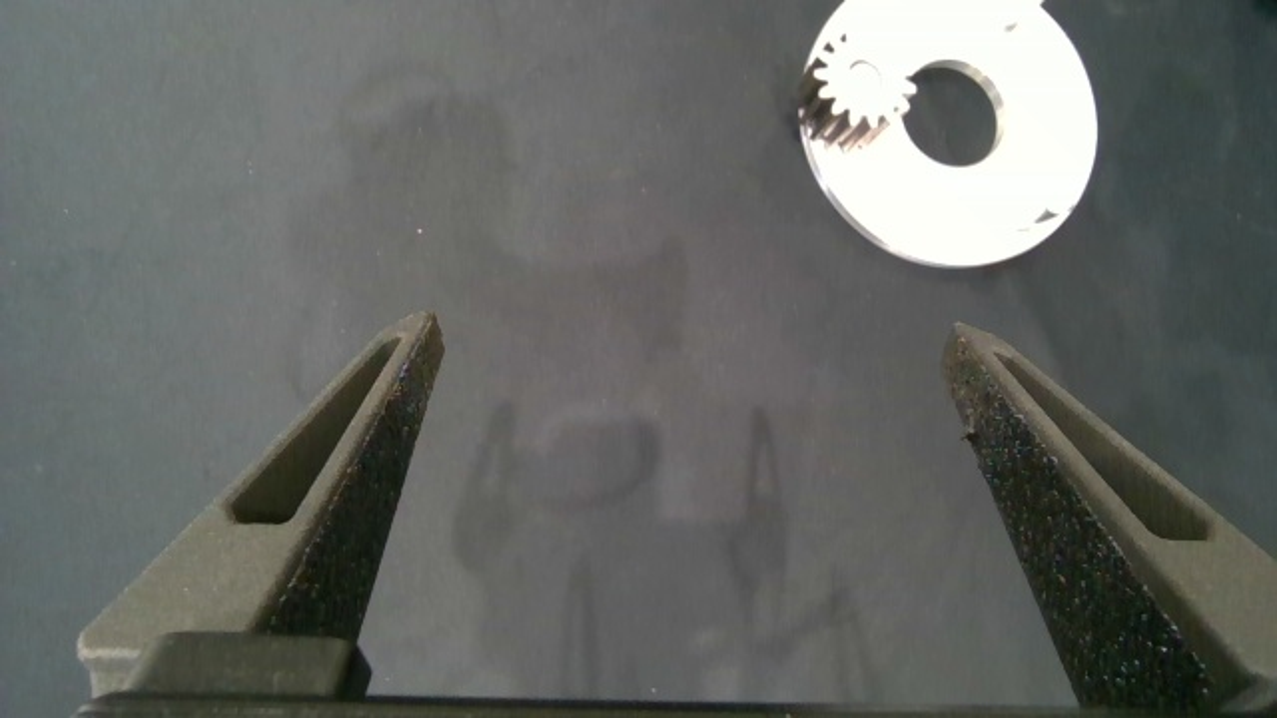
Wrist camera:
Am I right that the gear at (852, 96) is wider than 60 millimetres? Answer: no
What is the distance between the camera and the gear at (852, 96) in mm? A rough figure will do. Spell it out. Answer: two hundred fifty-seven millimetres
